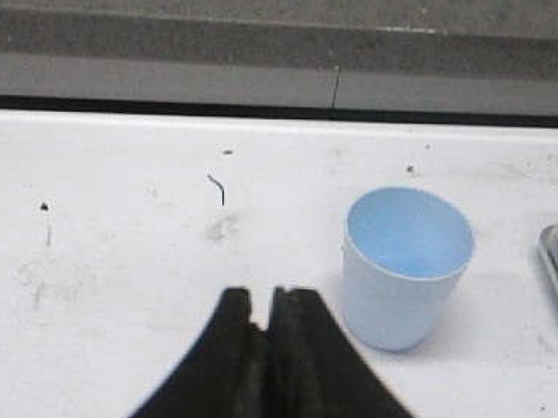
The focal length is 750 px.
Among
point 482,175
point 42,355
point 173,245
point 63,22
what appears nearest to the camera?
point 42,355

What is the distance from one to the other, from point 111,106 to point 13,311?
0.710 feet

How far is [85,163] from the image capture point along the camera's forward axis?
0.57m

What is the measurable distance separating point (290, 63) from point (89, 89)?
167 millimetres

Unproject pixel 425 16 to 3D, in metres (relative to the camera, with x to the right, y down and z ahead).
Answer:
(0.117, -0.154, 0.593)

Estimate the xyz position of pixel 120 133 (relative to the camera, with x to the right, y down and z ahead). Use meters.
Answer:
(-0.128, -0.061, 0.603)

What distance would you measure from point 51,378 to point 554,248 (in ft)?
1.09

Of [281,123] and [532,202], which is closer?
[532,202]

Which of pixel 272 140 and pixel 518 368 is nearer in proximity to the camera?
pixel 518 368

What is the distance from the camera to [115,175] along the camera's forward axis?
0.57 meters

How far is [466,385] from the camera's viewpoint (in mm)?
464

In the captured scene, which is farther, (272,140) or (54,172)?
(272,140)

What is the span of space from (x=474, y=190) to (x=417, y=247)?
13.2cm

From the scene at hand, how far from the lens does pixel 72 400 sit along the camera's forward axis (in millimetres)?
433

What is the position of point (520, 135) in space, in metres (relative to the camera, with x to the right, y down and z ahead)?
(0.208, -0.064, 0.647)

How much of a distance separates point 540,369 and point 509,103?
0.26 meters

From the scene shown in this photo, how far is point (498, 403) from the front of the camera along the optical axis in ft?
1.50

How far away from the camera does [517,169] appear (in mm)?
614

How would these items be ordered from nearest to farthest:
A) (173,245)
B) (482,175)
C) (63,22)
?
(173,245) → (63,22) → (482,175)

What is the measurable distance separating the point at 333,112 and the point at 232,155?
0.345 ft

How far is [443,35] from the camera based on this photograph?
582mm

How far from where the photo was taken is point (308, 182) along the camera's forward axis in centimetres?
58.1

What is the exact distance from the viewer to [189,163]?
585 mm
